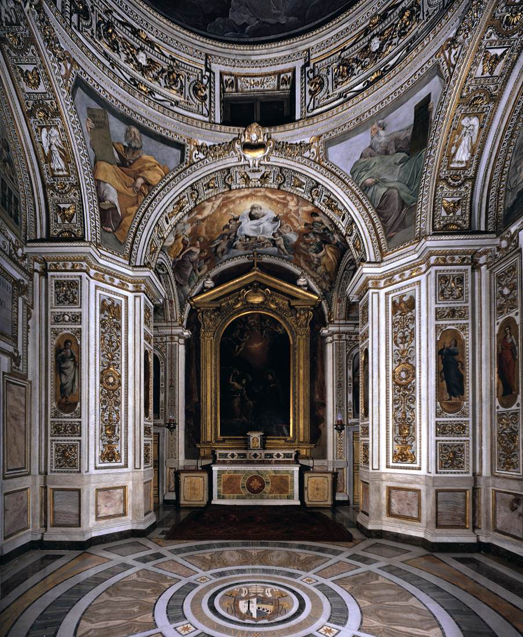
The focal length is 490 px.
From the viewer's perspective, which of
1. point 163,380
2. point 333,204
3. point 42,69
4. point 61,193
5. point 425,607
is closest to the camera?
point 425,607

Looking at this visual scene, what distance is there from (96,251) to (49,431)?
362 cm

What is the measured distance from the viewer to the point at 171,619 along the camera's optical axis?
236 inches

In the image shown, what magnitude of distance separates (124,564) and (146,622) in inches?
95.1

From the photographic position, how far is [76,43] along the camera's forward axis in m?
8.52

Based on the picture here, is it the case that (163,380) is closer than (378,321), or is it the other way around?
(378,321)

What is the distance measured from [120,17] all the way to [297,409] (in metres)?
11.4

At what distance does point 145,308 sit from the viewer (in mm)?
11281

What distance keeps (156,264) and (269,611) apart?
895 centimetres

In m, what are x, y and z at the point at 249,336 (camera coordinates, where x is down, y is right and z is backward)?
(0.61, -0.40, -16.27)

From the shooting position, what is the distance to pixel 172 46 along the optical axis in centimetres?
1012

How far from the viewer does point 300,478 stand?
14680mm

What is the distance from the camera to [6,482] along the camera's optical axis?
8328 mm

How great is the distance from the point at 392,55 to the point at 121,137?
557 centimetres

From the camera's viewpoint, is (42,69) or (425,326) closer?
(42,69)

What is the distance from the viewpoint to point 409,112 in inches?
376

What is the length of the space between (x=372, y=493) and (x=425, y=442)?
5.56ft

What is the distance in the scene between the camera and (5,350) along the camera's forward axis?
27.9 feet

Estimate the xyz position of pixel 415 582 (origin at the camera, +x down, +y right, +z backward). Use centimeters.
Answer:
(392, 229, -729)

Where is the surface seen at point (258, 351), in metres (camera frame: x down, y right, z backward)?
(1.08, -0.11, -16.16)

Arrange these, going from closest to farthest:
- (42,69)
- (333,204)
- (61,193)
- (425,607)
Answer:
(425,607) < (42,69) < (61,193) < (333,204)

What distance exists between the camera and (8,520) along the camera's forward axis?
827 cm

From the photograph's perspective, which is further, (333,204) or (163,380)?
(163,380)
